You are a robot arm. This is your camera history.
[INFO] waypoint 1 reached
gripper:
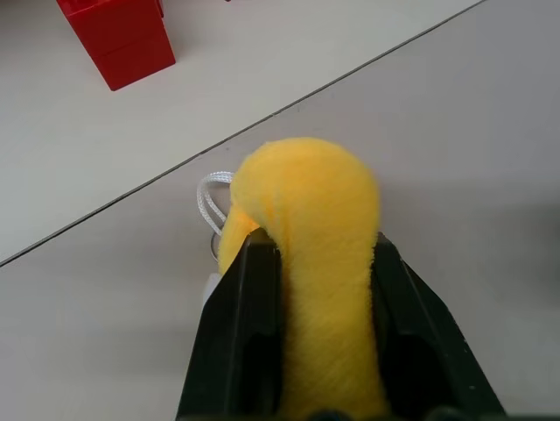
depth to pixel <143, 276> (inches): 4.6
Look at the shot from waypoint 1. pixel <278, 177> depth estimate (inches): 3.0
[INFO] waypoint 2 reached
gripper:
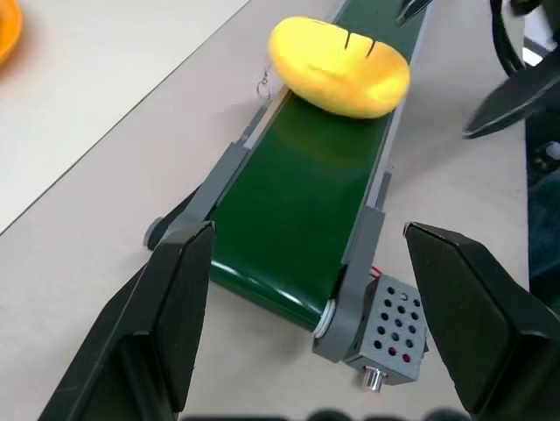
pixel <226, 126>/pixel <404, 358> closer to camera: pixel <404, 358>
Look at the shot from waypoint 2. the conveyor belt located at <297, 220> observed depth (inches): 8.3
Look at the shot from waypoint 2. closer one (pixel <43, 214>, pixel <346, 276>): pixel <346, 276>
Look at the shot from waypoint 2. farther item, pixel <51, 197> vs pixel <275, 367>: pixel <51, 197>
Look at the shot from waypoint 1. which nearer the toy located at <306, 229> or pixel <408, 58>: toy located at <306, 229>
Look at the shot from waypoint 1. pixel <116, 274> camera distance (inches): 4.6
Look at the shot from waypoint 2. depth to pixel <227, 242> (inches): 7.6
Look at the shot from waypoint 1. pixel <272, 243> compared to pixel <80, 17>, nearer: pixel <272, 243>
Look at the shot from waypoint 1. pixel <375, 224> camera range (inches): 3.1
